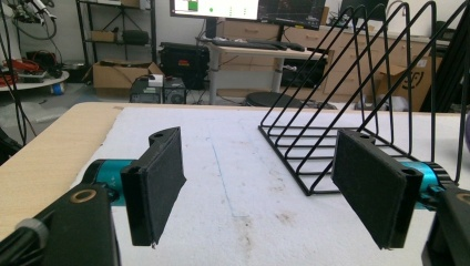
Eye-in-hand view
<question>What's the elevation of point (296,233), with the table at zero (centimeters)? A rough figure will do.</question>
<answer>about 0 cm</answer>
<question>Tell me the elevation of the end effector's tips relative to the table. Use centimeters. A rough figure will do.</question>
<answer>about 9 cm</answer>
